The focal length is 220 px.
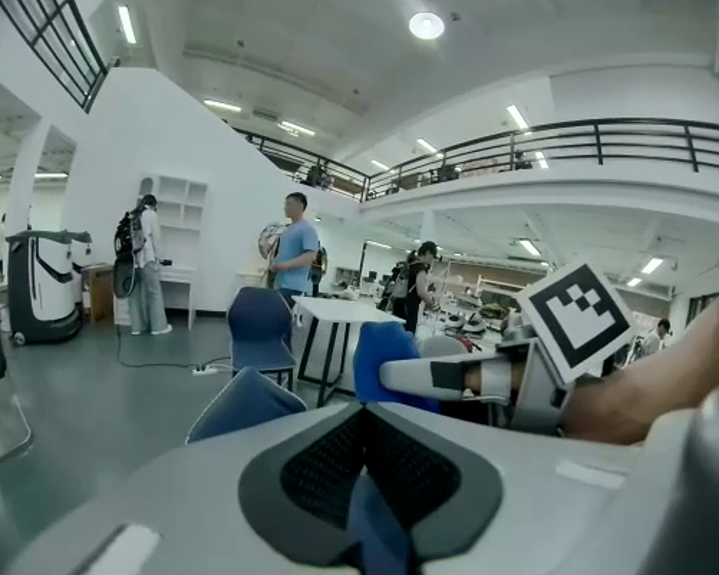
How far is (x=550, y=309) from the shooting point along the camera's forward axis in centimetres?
10.6

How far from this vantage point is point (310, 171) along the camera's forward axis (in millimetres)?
5034

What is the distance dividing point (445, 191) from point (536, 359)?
158.60 inches

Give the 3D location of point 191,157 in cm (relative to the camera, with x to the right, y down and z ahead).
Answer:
(-228.2, -180.8, 233.0)

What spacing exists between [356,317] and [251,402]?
1082mm

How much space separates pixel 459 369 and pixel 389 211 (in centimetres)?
493.0

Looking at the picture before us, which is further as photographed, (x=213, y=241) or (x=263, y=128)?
(x=263, y=128)

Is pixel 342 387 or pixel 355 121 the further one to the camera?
pixel 355 121

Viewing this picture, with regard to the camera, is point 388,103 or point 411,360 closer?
point 411,360

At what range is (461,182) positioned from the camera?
126.56 inches

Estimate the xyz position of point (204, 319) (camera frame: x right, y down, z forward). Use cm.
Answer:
(-218.6, 41.7, 269.5)

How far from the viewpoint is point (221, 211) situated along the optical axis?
8.863 feet

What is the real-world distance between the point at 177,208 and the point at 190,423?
265.3 centimetres

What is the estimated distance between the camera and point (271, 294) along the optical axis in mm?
1532

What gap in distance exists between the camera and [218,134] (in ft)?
8.134

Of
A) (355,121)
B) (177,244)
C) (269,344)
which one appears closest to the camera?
(269,344)

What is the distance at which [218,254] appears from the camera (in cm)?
276.1

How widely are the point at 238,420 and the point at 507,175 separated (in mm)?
3738

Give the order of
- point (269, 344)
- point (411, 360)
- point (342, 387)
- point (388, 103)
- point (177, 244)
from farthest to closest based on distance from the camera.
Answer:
point (388, 103)
point (177, 244)
point (342, 387)
point (269, 344)
point (411, 360)

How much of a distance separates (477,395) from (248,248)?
3.430 meters

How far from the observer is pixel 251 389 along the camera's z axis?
1.377ft

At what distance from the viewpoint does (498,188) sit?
2.796m

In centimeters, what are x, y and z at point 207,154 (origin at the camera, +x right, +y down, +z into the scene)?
(-210.6, -187.7, 244.5)
